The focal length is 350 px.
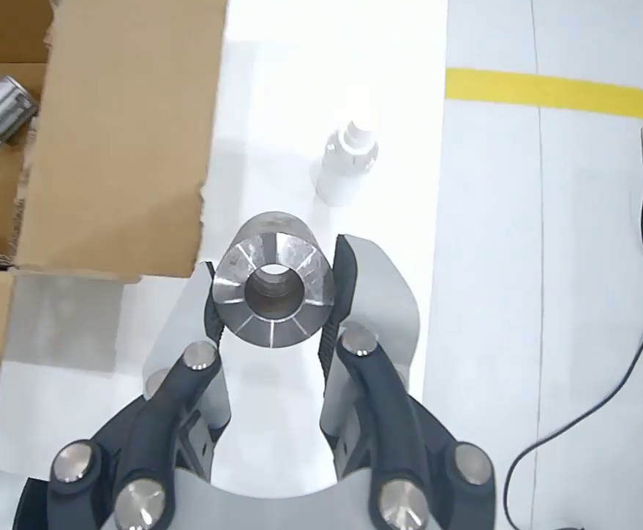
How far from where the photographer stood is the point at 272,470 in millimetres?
330

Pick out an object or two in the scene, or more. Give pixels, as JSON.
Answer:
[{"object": "metal collet", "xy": [275, 292]}]

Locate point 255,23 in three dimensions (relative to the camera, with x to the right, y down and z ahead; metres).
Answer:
(-0.072, -0.258, 0.364)

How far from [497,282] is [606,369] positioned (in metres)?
0.351

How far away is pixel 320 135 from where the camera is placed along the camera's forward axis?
361mm

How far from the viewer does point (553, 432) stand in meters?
0.896

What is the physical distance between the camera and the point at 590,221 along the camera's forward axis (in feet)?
3.192

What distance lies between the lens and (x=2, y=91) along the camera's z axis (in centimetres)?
28.5

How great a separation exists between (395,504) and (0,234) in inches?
17.00

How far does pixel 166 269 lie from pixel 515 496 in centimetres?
103.2

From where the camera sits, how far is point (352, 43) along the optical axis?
1.212 ft

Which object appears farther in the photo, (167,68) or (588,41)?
(588,41)

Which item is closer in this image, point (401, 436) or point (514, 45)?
point (401, 436)

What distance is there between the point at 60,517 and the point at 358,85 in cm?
39.3

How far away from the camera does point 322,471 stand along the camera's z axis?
33.3cm

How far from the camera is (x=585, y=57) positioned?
1055 millimetres

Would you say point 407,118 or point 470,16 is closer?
point 407,118

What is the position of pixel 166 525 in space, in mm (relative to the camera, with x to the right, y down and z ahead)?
(-27, 45, 59)
